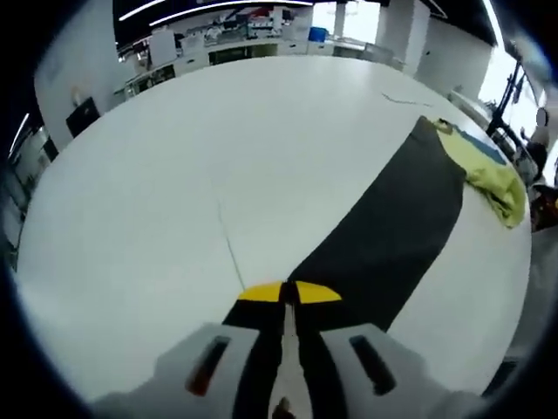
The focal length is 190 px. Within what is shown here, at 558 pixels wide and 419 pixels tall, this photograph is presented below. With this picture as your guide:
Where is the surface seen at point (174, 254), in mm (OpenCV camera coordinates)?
(-100, 45, 138)

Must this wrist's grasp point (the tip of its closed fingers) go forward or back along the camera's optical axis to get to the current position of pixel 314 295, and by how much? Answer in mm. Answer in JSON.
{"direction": "back", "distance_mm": 36}

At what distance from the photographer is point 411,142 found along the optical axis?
244 millimetres

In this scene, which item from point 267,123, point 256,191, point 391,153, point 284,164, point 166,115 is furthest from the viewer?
point 166,115

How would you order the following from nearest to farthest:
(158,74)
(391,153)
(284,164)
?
(284,164) < (391,153) < (158,74)

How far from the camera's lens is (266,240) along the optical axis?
150mm

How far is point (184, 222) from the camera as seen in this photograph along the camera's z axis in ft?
0.52

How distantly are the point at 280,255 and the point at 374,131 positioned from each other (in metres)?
0.24

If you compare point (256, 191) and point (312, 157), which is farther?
point (312, 157)

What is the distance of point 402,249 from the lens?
0.459ft

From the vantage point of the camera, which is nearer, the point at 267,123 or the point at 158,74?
the point at 267,123

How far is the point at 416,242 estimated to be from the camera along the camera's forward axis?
144mm

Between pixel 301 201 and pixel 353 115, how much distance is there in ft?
0.71

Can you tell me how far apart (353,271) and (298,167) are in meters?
0.12

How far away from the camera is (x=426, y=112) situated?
37.1cm

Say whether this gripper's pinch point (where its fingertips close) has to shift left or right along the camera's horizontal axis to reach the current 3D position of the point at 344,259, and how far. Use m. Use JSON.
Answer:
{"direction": "right", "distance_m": 0.049}

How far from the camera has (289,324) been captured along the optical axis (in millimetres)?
110

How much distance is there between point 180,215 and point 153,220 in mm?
37

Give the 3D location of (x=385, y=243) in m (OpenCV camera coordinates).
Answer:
(0.088, 0.035, 0.144)

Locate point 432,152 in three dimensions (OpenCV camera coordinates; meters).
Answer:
(0.255, -0.090, 0.234)

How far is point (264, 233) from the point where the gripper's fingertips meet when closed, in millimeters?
42

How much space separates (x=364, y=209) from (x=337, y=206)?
1.07 inches

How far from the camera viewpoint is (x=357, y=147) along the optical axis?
0.748 feet

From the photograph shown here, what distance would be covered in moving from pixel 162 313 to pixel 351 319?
143mm

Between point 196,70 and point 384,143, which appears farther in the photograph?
point 196,70

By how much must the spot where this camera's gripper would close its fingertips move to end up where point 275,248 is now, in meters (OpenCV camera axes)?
(-0.007, -0.015, 0.022)

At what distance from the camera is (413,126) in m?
0.29
